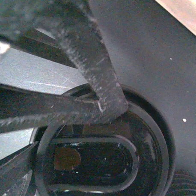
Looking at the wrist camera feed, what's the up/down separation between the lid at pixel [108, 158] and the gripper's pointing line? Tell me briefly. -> Approximately 0.3 cm down.
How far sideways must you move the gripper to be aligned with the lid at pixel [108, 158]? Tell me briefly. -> Looks like 0.6 cm to the left.
